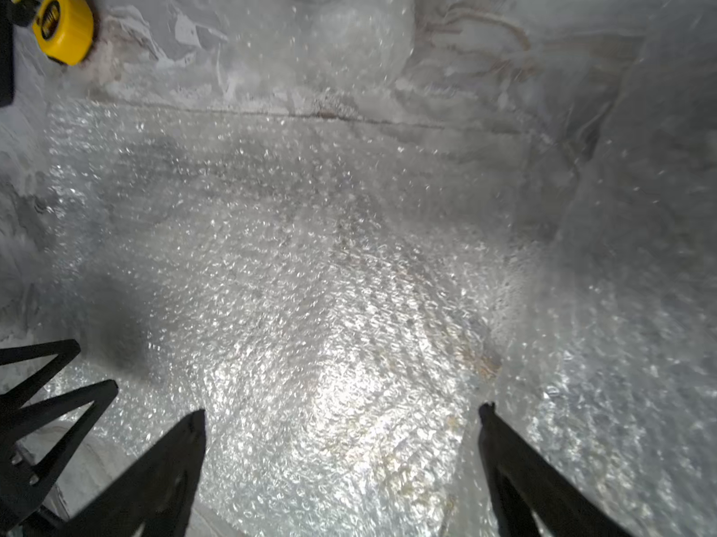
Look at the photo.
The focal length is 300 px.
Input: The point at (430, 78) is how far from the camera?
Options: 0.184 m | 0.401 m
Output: 0.184 m
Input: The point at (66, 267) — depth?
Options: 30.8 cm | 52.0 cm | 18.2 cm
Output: 30.8 cm
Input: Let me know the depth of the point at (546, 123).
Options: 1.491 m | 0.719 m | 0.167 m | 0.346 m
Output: 0.167 m
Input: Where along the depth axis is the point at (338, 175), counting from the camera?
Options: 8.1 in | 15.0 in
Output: 8.1 in
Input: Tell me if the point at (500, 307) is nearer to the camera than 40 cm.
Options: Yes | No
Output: Yes
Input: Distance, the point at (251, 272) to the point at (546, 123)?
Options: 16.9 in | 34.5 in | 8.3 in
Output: 8.3 in
